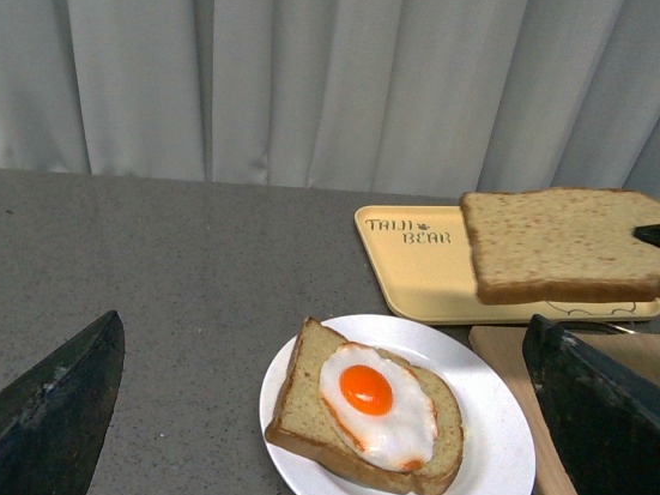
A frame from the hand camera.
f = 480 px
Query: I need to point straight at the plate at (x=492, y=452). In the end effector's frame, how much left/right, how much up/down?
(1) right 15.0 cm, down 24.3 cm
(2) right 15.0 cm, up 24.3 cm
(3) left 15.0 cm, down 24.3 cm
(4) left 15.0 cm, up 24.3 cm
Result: 1
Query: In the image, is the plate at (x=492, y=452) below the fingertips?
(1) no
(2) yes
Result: 2
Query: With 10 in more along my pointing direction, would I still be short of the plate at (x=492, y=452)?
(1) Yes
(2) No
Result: 2
